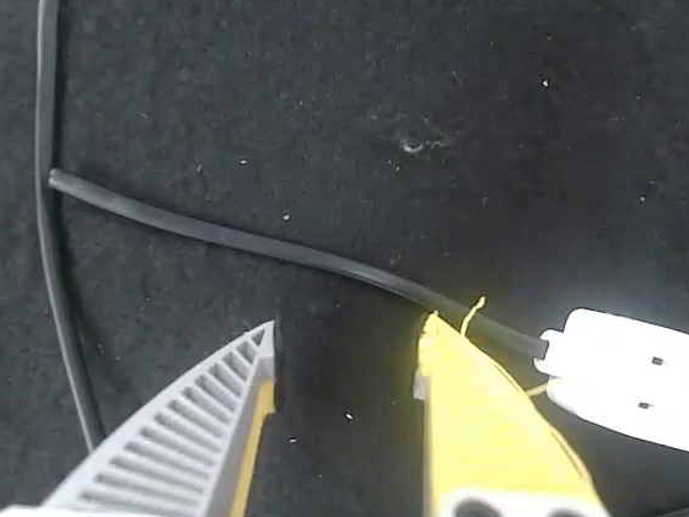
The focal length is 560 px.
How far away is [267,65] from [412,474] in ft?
0.377

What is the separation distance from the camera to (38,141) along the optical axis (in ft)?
0.447

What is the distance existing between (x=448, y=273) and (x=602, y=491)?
7.6cm

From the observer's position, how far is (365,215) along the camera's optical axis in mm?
150

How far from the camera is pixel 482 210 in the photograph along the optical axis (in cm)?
15.5

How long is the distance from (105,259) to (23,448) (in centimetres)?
5.0

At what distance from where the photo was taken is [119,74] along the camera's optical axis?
141 millimetres

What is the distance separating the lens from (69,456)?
137 millimetres

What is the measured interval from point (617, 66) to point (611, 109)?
13mm

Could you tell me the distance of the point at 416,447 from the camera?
0.151 meters

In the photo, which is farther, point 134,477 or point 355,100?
point 355,100

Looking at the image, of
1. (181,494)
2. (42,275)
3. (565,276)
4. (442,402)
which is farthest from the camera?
(565,276)

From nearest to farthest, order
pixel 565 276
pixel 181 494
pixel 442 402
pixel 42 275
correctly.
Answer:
pixel 181 494, pixel 442 402, pixel 42 275, pixel 565 276

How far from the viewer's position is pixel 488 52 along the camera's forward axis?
156mm

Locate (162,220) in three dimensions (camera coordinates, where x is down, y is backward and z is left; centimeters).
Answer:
(-1.0, -14.1, 4.6)

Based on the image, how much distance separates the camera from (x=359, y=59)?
0.151 m

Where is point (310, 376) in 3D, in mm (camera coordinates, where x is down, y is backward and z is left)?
(31, -147, 9)

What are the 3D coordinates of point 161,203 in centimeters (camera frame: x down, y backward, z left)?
(-1.4, -14.2, 4.6)

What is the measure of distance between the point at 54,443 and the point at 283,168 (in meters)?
0.089

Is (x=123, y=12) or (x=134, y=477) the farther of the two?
(x=123, y=12)

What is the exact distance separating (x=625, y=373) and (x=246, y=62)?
0.126m

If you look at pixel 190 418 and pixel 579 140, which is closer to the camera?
pixel 190 418

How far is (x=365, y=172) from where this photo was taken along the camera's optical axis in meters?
0.150
